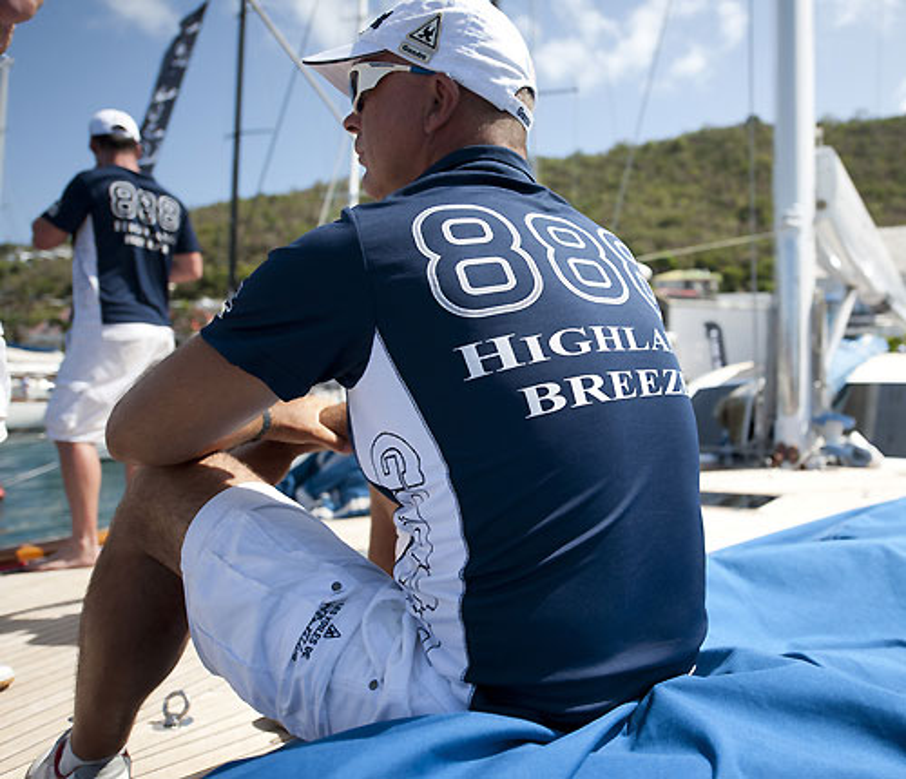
| closer: the spot at pixel (383, 232) or the spot at pixel (125, 192) | the spot at pixel (383, 232) |
| distance from camera to the standing man at (111, 305) | 4.39 m |
| viewer distance to the spot at pixel (374, 78) | 2.29 m |
| the spot at pixel (316, 549) depth | 2.11 m |
